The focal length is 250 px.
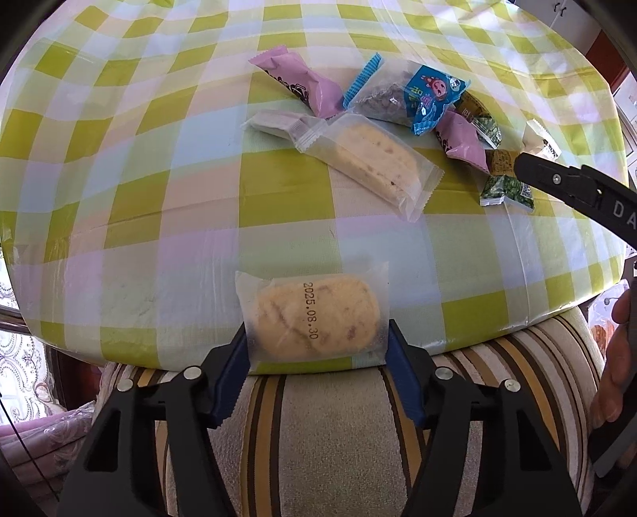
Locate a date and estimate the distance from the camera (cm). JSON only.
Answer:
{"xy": [313, 317], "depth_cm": 10.5}

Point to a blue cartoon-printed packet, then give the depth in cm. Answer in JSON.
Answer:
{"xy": [428, 98], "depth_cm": 12.2}

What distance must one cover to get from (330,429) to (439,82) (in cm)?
21.8

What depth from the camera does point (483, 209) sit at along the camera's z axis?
14.8cm

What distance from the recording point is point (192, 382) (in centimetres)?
6.7

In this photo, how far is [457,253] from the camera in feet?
0.45

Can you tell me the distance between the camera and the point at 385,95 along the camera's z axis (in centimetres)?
13.5

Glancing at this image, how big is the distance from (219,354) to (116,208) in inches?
5.93

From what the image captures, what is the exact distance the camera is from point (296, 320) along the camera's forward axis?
105 mm

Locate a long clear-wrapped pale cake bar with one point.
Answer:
(374, 161)

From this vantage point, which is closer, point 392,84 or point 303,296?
point 303,296

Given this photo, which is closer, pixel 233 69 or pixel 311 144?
pixel 311 144

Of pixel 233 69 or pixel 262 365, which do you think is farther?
pixel 233 69

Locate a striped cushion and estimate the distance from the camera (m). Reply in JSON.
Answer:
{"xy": [319, 438], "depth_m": 0.087}

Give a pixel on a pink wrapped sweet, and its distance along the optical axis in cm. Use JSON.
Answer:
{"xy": [297, 82], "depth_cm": 14.6}

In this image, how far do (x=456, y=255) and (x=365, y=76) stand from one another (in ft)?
0.52

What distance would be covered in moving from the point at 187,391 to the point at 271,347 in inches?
1.87

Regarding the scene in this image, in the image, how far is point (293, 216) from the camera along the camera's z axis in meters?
0.14

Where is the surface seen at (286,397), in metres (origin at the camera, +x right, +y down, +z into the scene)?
(-0.016, 0.065, 0.106)

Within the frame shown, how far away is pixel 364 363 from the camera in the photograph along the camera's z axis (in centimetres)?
12.2

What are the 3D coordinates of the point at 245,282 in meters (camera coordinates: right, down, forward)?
(-0.035, 0.008, 0.110)

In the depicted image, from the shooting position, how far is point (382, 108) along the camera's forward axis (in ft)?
0.47
